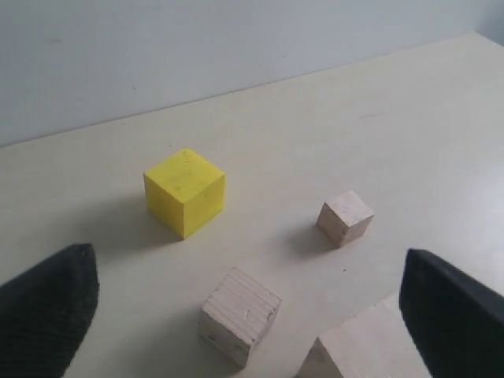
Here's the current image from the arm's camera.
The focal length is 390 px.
Query: To line the yellow cube located at (x=184, y=187) up horizontally with the bare wood cube located at (x=372, y=346) in the image, which way should it not slide, right or left?
Result: left
Query: If the photo were cut vertically halfway between the bare wood cube located at (x=372, y=346) and the yellow cube located at (x=184, y=187), would the bare wood cube located at (x=372, y=346) be on the right or left piece?
Result: right
Query: A scanner reads this picture one horizontal line at a time, beginning with the bottom line. Which of the yellow cube located at (x=184, y=187) or the bare wood cube located at (x=372, y=346) does it reach first?
Result: the bare wood cube
Query: In top-left-origin pixel coordinates, is the y of the yellow cube located at (x=184, y=187) minus the y of the bare wood cube located at (x=372, y=346) positive or negative?
Result: negative
